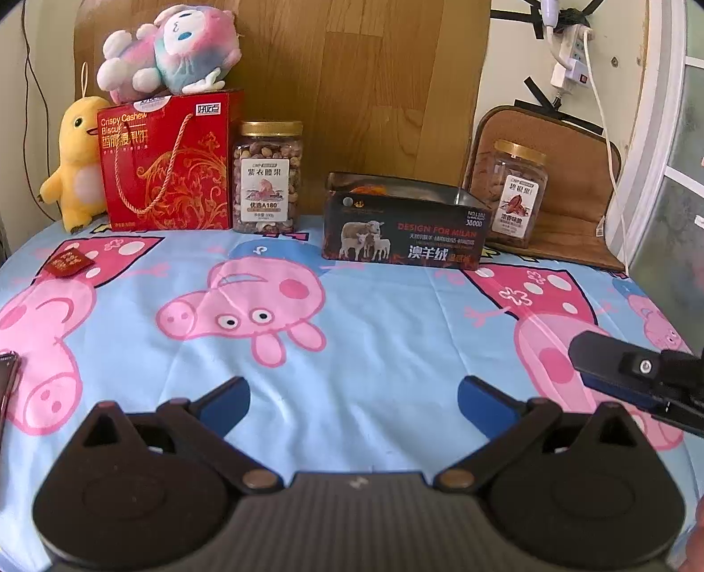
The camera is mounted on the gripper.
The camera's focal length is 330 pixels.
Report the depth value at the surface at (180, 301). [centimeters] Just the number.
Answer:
28.4
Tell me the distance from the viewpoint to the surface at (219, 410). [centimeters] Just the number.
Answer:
10.2
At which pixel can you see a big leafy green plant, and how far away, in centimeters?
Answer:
Not in frame
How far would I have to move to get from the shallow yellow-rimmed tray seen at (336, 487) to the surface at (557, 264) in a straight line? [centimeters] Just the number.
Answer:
Shallow yellow-rimmed tray not visible
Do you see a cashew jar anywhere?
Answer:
Yes
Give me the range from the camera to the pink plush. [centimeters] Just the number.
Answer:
29.7
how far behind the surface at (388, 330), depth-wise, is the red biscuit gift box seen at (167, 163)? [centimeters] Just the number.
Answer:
8.4
